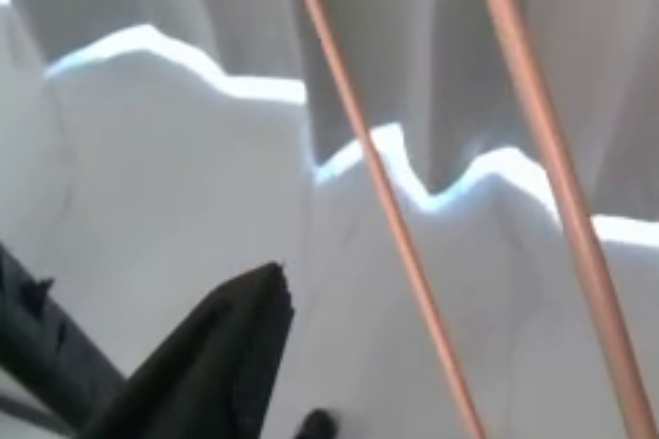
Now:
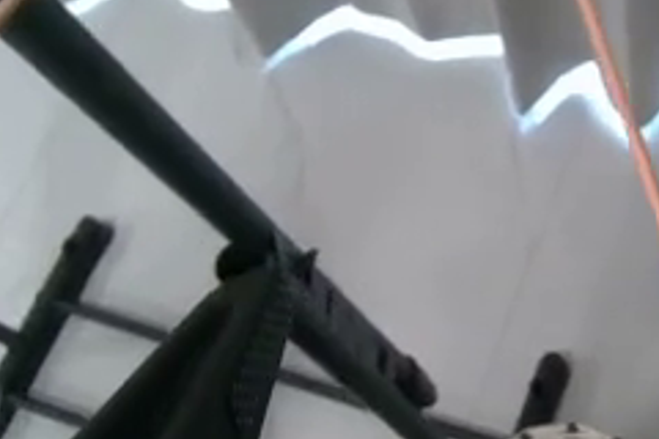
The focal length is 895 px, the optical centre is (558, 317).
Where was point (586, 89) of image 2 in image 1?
[387, 149]
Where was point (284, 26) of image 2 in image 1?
[72, 34]
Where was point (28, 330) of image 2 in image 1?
out of view
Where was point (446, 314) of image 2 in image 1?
hidden
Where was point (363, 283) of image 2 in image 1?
[114, 319]
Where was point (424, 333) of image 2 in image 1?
hidden
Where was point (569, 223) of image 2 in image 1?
[353, 280]
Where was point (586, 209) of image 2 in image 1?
[372, 268]
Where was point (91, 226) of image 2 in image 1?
out of view
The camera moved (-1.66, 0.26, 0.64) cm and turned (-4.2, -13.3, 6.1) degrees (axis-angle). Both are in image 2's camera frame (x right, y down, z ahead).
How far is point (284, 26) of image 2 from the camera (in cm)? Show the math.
Match in image 1: (72, 34)
Lens distortion: small
Corrected for the turn = (72, 34) rotated by (4.2, 13.3, -6.1) degrees = (279, 30)
Disparity in x = 279 − 284 = -5 px, too small to triangulate
Depth ≈ 131.1 cm
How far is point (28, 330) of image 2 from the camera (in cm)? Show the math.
Match in image 1: out of view, so can't triangulate
Depth ≈ 121.1 cm
